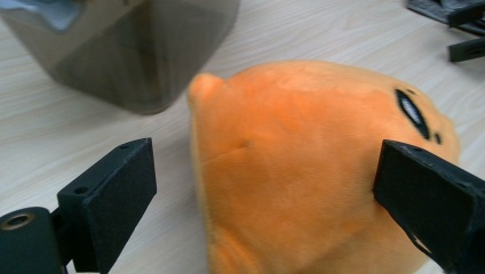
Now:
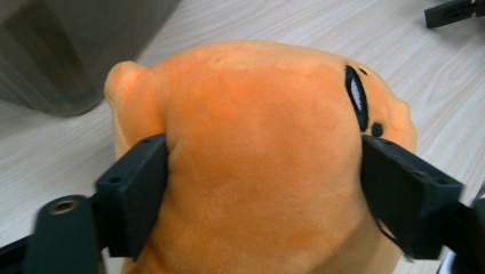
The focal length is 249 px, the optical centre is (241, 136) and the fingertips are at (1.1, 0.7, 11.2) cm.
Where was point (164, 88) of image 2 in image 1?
[239, 98]
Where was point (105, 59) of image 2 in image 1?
[175, 71]
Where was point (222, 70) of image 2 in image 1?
[290, 90]
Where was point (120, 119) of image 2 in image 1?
[198, 120]
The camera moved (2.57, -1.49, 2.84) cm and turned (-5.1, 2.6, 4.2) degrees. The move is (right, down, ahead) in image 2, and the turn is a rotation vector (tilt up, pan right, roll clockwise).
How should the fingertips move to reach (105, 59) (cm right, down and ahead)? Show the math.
In image 1: (175, 71)
Lens distortion: small
Corrected for the turn = (175, 71) rotated by (5.1, -2.6, -4.2) degrees = (155, 51)
Shift in x = 155 - 105 = 50 px
Pixels from centre = 155 - 241 = -86 px
Depth = (focal length * move right - pixels from centre * move ahead) / shift = (249 * 2.57 - (-86) * 2.84) / 50 = (639.93 - (-244.24)) / 50 = 884.17 / 50 = 17.7 cm
Right of the camera = (x - centre x) * depth / focal length = (105 - 241) * 17.7 / 249 = -9.7 cm
Down from the camera = (y - centre y) * depth / focal length = (59 - 136) * 17.7 / 249 = -5.5 cm
From the fingertips = (right, down, depth) - fingertips = (-9.7, -5.5, 17.7) - (1.1, 0.7, 11.2) = (-10.8, -6.2, 6.5) cm
Between the fingers? no
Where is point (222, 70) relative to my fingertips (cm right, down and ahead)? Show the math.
In image 1: (290, 90)
Lens distortion: small
Corrected for the turn = (290, 90) rotated by (5.1, -2.6, -4.2) degrees = (275, 64)
Shift in x = 275 - 222 = 53 px
Pixels from centre = 275 - 241 = 34 px
Depth = (focal length * move right - pixels from centre * move ahead) / shift = (249 * 2.57 - 34 * 2.84) / 53 = (639.93 - 96.56) / 53 = 543.37 / 53 = 10.3 cm
Right of the camera = (x - centre x) * depth / focal length = (222 - 241) * 10.3 / 249 = -0.8 cm
Down from the camera = (y - centre y) * depth / focal length = (70 - 136) * 10.3 / 249 = -2.7 cm
From the fingertips = (right, down, depth) - fingertips = (-0.8, -2.7, 10.3) - (1.1, 0.7, 11.2) = (-1.9, -3.4, -0.9) cm
Between the fingers? no
